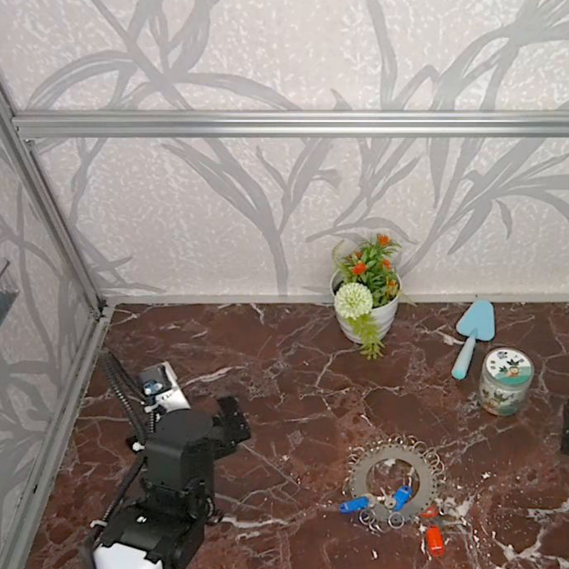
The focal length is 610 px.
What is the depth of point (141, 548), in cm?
57.2
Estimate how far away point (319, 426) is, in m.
1.050
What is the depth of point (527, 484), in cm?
97.7
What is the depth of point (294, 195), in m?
1.103
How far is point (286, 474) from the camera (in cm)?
98.9
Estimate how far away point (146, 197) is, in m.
1.098
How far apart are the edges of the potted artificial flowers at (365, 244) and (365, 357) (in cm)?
20.4
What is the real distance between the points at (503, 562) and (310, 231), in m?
0.681
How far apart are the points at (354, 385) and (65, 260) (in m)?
0.597
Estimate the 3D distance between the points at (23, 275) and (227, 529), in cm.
56.4
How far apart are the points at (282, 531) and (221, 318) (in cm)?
47.8
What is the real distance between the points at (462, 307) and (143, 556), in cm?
83.3
